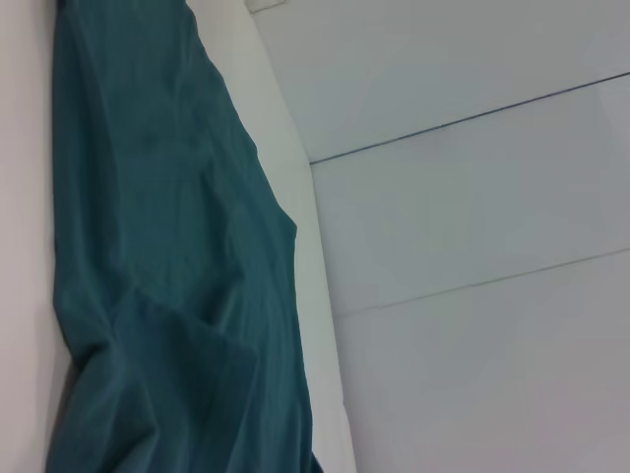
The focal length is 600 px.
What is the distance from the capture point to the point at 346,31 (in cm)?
109.2

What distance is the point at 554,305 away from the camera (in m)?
1.04

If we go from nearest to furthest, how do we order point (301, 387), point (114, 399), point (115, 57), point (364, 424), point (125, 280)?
point (114, 399) < point (125, 280) < point (115, 57) < point (301, 387) < point (364, 424)

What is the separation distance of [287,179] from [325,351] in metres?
0.29

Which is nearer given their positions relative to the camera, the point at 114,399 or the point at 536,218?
the point at 114,399

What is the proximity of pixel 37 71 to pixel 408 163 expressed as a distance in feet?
3.38

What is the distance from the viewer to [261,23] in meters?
1.06

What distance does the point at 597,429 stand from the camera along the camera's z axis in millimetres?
913

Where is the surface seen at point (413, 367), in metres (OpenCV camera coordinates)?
(0.182, 0.219, 1.043)

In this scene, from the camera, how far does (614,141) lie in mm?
1177

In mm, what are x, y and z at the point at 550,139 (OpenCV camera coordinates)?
(486, -204, 1216)

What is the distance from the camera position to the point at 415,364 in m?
1.04

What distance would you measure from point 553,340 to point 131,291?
861mm

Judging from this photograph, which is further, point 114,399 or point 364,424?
point 364,424

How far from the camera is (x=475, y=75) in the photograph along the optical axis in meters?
1.20

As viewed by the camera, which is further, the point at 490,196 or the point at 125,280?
the point at 490,196

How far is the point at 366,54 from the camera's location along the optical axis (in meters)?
1.14

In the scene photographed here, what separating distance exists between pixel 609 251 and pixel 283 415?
74.3 cm

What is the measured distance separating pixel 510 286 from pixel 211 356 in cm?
85.1

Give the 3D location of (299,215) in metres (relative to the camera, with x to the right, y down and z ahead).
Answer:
(-0.016, -0.045, 1.043)

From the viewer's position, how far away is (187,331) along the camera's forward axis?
0.33m

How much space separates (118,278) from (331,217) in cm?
96.2

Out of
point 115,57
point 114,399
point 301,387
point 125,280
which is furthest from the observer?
point 301,387
